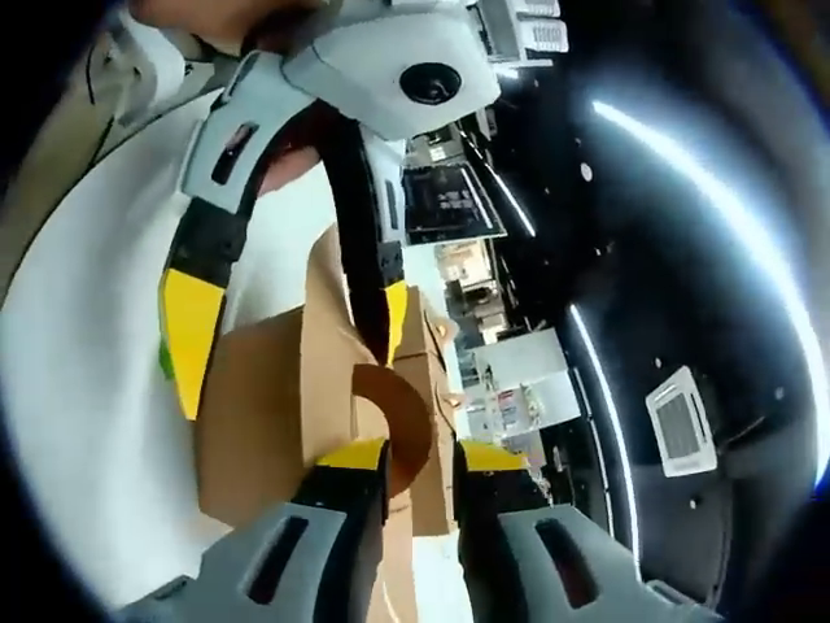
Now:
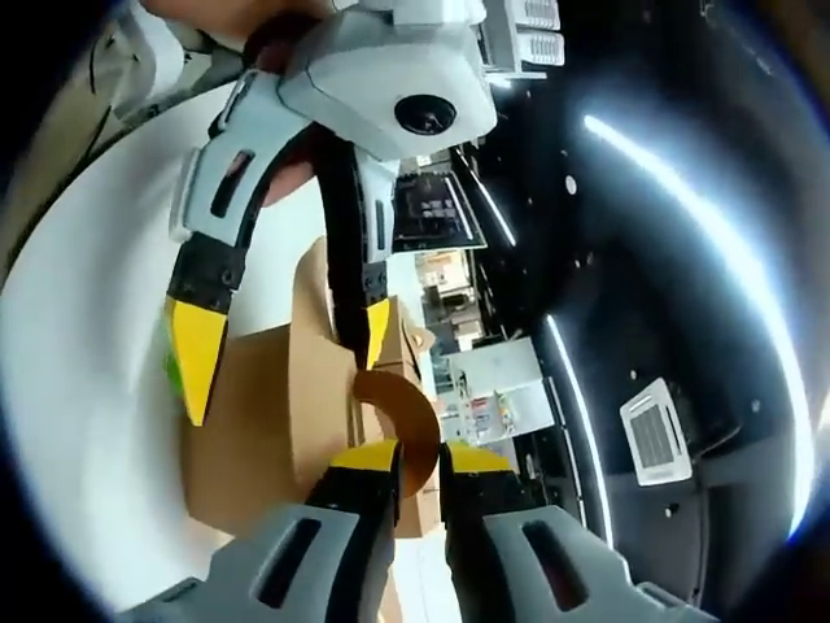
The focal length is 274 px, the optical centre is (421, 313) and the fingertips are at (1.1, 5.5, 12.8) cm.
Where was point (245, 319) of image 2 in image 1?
[258, 311]
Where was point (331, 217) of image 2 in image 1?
[340, 199]
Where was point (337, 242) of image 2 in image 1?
[349, 223]
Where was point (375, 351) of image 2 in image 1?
[396, 336]
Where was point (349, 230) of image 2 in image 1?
[361, 211]
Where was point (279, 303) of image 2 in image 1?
[294, 295]
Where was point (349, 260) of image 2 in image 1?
[363, 242]
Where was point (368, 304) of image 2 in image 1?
[386, 285]
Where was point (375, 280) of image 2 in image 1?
[391, 260]
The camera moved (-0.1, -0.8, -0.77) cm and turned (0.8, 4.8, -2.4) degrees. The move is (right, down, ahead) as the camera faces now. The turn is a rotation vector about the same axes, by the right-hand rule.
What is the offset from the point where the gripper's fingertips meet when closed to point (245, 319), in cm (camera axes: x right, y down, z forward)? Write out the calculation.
In image 1: (258, 311)
Lens distortion: too large to triangulate
Estimated depth ≈ 17.5 cm
Right of the camera ≈ -13.2 cm
Down from the camera ≈ 0.5 cm
From the fingertips = (right, down, depth) - fingertips = (-13.2, 0.5, 17.5) - (1.1, 5.5, 12.8) = (-14.3, -5.0, 4.7) cm
Between the fingers? no
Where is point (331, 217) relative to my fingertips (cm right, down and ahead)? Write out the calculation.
In image 1: (340, 199)
Lens distortion: too large to triangulate
Estimated depth ≈ 13.5 cm
Right of the camera ≈ -4.8 cm
Down from the camera ≈ -5.2 cm
From the fingertips = (right, down, depth) - fingertips = (-4.8, -5.2, 13.5) - (1.1, 5.5, 12.8) = (-5.9, -10.7, 0.7) cm
Between the fingers? no
